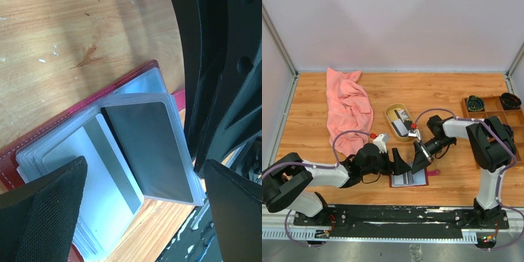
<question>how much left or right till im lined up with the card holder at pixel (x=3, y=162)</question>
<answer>7.9 centimetres to the left</answer>
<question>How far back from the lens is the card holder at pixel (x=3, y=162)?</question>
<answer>13.2 centimetres</answer>
